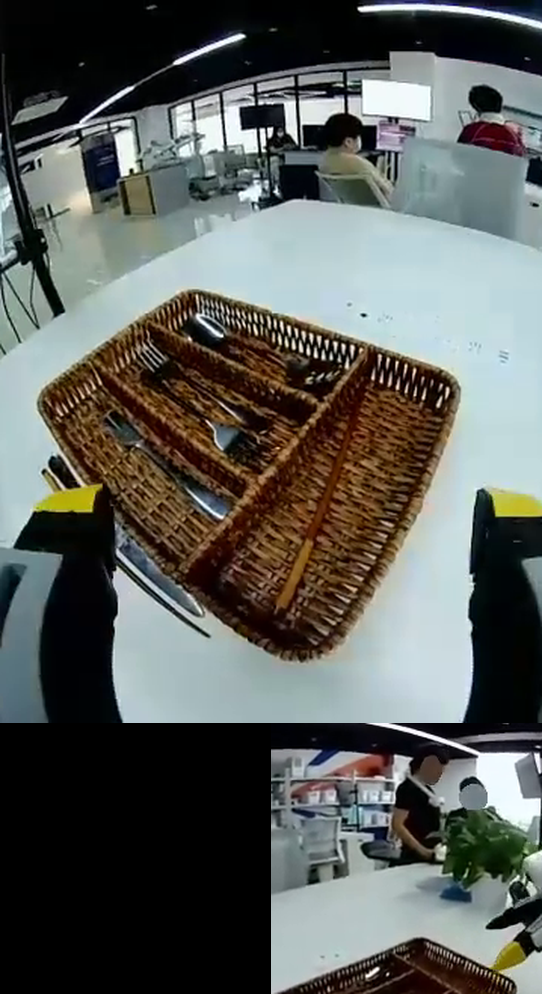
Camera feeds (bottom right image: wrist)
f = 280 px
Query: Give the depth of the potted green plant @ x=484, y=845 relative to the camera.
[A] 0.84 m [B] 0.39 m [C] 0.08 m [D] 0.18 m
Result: [A]
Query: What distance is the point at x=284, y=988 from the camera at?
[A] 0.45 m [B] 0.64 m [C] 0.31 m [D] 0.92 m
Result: [A]
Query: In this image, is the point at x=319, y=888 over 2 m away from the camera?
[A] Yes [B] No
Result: [B]
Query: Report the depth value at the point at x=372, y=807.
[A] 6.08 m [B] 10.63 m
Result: [A]
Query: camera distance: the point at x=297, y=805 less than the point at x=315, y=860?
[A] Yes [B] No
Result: [B]
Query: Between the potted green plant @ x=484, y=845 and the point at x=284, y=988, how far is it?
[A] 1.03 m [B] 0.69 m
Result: [B]
